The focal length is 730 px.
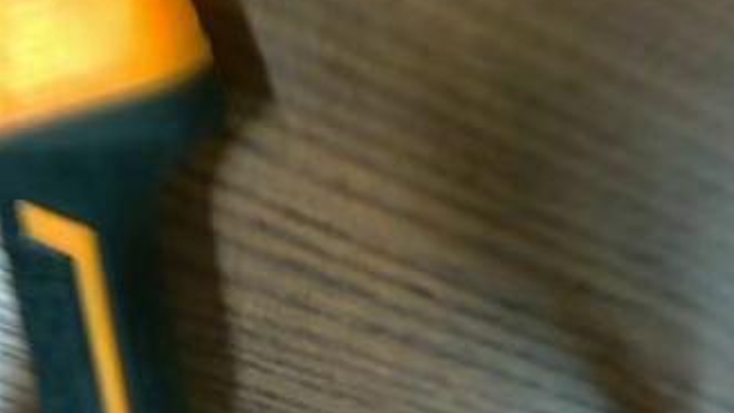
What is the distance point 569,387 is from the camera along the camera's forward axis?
0.312ft

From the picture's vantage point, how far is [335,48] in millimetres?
79

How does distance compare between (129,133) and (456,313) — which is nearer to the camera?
(129,133)

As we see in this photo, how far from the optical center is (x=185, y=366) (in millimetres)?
93

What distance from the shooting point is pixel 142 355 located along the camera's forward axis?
0.07 meters

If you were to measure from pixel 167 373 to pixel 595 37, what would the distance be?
5.9 cm

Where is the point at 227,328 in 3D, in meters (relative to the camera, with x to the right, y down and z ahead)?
(-0.018, 0.016, 0.092)

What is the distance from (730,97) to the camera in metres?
0.08

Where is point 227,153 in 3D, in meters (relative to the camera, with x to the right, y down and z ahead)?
(-0.016, -0.006, 0.083)

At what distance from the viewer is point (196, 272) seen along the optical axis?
0.09 meters

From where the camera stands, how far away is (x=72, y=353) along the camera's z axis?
0.07 m

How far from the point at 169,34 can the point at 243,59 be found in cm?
1.6

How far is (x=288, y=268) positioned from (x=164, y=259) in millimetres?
15

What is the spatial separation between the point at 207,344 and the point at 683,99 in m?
0.06

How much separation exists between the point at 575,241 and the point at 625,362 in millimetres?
19

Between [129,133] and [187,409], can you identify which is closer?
[129,133]

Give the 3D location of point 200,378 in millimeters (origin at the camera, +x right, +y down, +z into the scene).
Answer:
(-22, 23, 94)

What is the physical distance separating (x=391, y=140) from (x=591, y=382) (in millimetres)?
43

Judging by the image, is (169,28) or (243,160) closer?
(169,28)

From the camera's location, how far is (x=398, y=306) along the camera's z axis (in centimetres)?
9.1

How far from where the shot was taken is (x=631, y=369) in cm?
9.4
